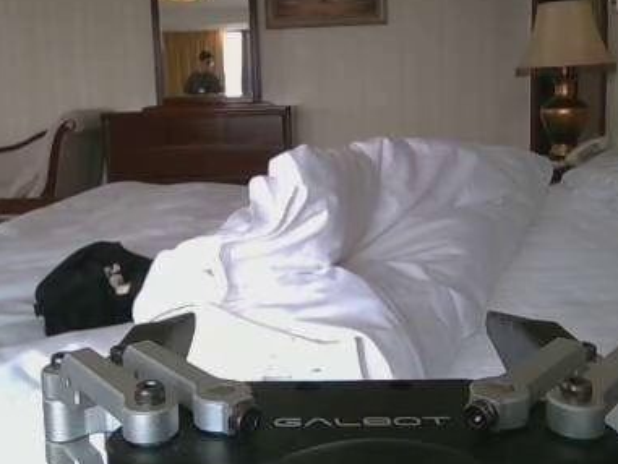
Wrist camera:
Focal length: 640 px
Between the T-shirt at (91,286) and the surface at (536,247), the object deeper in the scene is the surface at (536,247).
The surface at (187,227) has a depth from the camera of one thousand five hundred eighty-five millimetres.
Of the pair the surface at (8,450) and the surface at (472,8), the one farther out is the surface at (472,8).
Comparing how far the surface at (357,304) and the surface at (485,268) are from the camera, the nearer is the surface at (357,304).
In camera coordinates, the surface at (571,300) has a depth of one thousand one hundred fourteen millimetres.
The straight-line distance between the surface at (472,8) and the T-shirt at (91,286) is three thousand six hundred seventy-nine millimetres.
